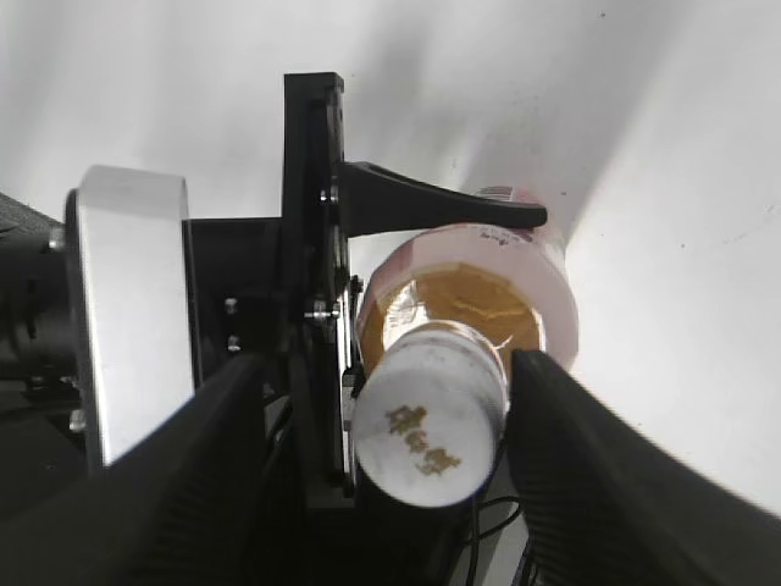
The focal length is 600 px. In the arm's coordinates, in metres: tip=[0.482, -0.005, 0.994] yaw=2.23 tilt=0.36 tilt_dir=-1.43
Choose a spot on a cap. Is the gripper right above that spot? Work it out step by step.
Cap: at (430, 432)
Going straight down, the gripper lands at: (387, 396)
Gap right in the picture ~ 0.010 m
Gap up in the picture ~ -0.003 m
Picture right, in the arm's axes = (cos(yaw), sin(yaw)) = (cos(2.23), sin(2.23)) = (-0.612, 0.790)
Picture up, in the arm's axes = (-sin(yaw), cos(yaw)) = (-0.790, -0.612)
Move = gap right * picture right + gap up * picture up = 0.010 * (-0.612, 0.790) + (-0.003) * (-0.790, -0.612) = (-0.004, 0.010) m
New position = tip + move = (0.482, -0.005) + (-0.004, 0.010) = (0.478, 0.005) m
Distance to move = sqrt((-0.004)**2 + 0.010**2) = 0.011 m
Lined up (within 0.02 m)? 0.011 < 0.02, so yes
